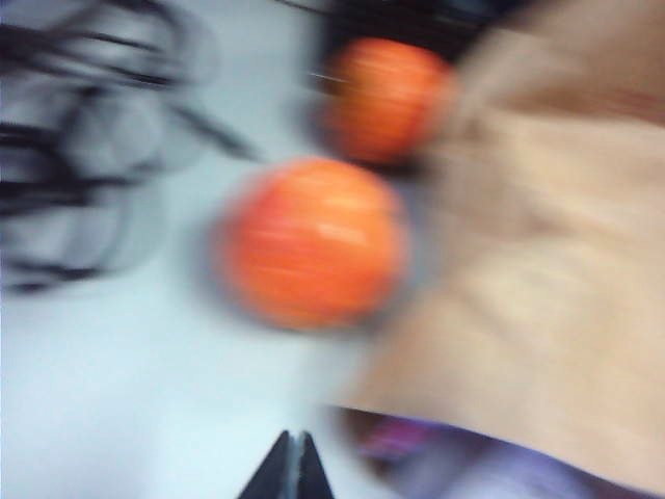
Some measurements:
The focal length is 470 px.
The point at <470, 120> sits 274 millimetres from the camera.
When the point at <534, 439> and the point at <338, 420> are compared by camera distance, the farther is the point at <338, 420>.
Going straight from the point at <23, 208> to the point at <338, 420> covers 171 millimetres.
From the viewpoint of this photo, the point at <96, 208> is 235 millimetres away.
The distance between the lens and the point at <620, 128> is 235 millimetres.
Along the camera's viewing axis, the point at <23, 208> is 216 millimetres out.
